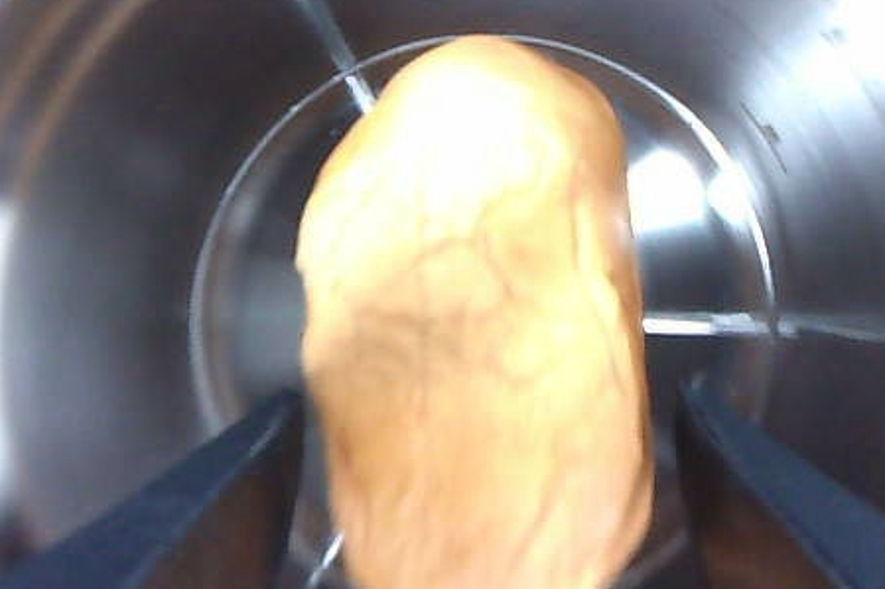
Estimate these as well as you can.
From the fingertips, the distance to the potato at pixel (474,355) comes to 0.5 in.
